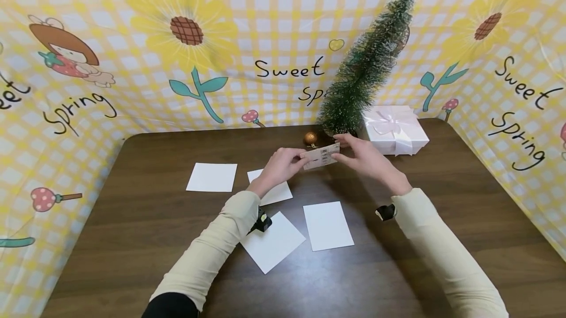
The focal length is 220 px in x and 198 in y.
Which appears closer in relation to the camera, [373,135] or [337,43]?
[337,43]

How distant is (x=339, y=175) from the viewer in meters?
0.569

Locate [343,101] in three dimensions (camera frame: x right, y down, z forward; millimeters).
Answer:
(114, -141, 474)

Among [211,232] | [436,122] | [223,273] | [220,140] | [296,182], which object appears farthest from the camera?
[436,122]

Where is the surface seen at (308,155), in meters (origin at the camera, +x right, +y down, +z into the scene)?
(0.036, -0.010, 0.478)

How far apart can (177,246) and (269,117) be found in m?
0.425

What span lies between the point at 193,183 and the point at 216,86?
0.884ft

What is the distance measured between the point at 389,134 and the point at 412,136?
0.190 ft

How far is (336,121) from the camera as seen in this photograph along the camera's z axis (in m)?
0.533

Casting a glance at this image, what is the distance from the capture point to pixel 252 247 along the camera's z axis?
1.443 ft

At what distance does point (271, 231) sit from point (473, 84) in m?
0.705

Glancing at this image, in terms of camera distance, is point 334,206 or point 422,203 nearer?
point 422,203

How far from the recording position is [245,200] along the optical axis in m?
0.367

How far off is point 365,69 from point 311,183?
309 mm

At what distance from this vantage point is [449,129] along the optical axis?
2.268 feet

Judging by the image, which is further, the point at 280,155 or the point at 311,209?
the point at 311,209

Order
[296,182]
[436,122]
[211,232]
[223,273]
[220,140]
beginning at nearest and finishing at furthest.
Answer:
[211,232], [223,273], [296,182], [220,140], [436,122]

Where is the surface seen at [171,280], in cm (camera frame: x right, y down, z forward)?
(-16.3, 18.3, 29.2)

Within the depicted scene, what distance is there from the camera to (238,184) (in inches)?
21.25

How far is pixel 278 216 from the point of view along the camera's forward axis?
484 mm

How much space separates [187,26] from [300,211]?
47.1cm

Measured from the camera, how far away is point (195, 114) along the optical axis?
1.903ft

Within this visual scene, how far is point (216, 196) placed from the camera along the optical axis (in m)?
0.512
